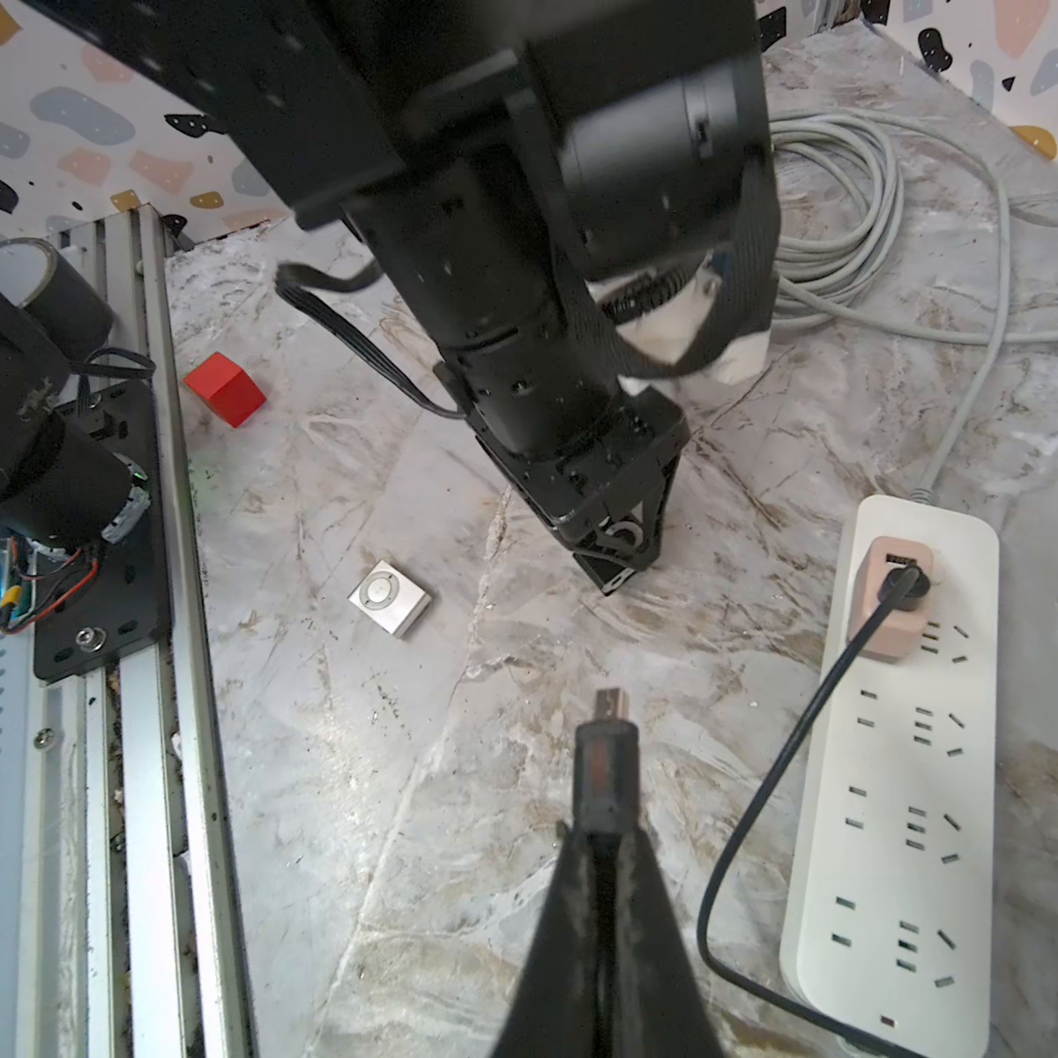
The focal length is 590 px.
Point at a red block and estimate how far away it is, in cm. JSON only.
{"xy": [222, 383], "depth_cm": 39.6}
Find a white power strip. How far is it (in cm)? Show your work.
Pixel: (886, 920)
Edges: (807, 774), (993, 779)
Apparent span = sqrt((993 - 807)**2 + (779 - 774)**2) = 186 px
Physical span ~ 8.0 cm
Distance from the camera = focal length * physical span / apparent span = 590 * 8.0 / 186 = 25.4 cm
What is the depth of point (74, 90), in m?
0.46
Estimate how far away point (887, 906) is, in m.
0.24
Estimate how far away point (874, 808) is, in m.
0.26
